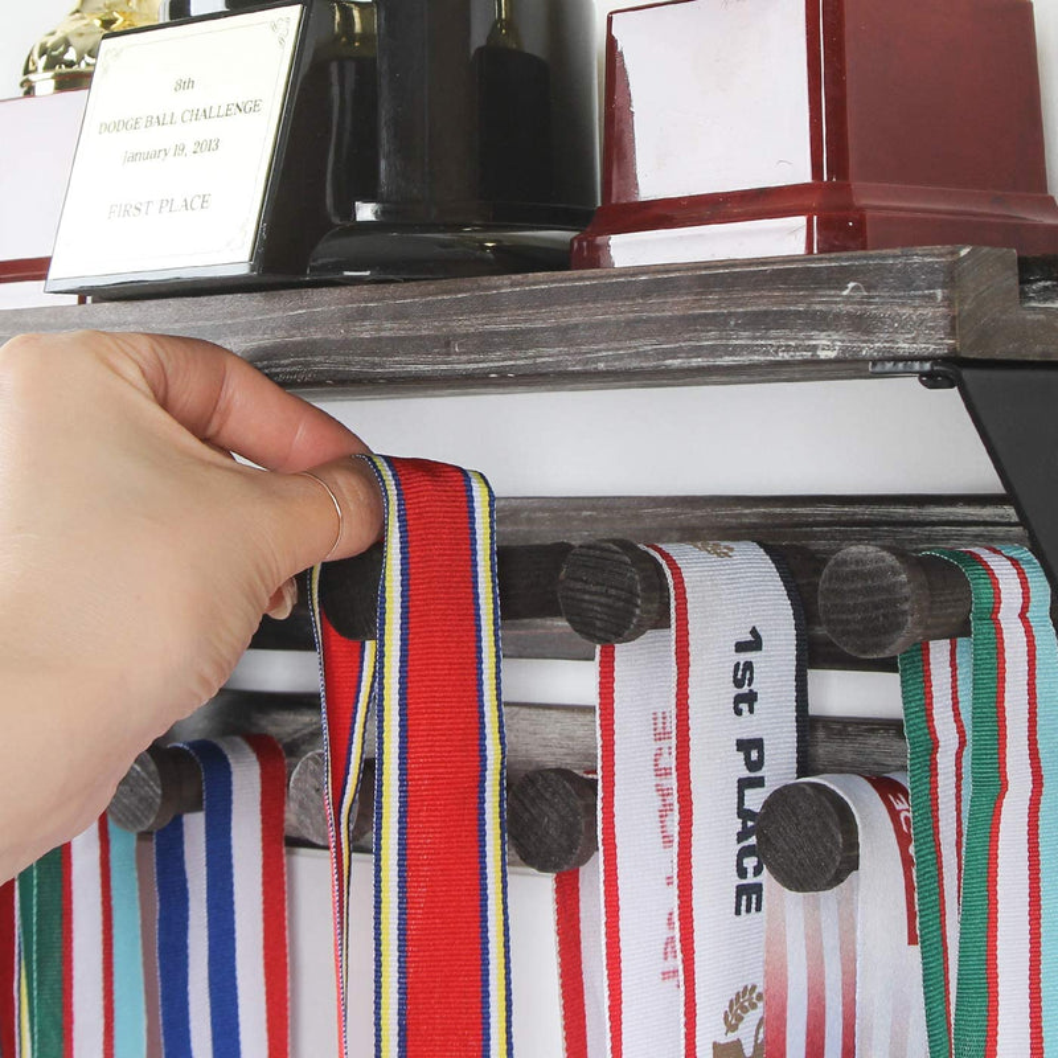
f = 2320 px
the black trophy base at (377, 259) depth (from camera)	0.590 m
